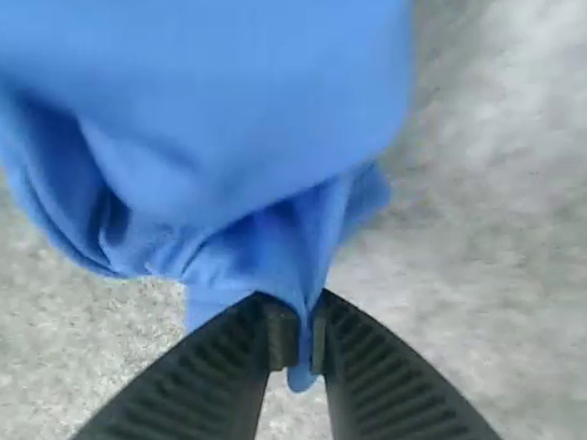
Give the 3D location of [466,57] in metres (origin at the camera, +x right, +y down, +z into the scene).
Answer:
(0.052, -0.049, 0.165)

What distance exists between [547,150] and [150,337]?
145 millimetres

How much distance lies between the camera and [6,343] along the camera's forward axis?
19.6cm

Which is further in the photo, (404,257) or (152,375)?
(404,257)

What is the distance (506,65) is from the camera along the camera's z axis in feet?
0.543

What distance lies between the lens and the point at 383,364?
105 millimetres

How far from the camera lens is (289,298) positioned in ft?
0.418

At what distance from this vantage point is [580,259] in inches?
7.33

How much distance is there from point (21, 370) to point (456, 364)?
15.0 centimetres

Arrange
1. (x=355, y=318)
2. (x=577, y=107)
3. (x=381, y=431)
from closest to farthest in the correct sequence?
(x=381, y=431), (x=355, y=318), (x=577, y=107)

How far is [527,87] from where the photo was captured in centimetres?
16.8

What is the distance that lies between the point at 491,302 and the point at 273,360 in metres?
0.101

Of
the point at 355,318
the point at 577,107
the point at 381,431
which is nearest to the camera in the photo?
the point at 381,431

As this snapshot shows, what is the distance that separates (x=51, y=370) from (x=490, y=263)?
15.3 centimetres

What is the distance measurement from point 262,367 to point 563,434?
0.152 metres

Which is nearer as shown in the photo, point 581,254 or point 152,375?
point 152,375

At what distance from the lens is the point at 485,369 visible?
0.655 feet

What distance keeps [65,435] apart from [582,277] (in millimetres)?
189

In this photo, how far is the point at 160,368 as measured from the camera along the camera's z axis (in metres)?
0.101

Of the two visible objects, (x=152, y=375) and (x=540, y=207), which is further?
(x=540, y=207)

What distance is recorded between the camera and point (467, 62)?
0.543 feet

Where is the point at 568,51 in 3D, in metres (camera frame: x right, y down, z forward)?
(0.083, -0.051, 0.164)

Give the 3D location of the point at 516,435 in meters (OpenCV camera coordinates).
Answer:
(0.084, 0.081, 0.209)
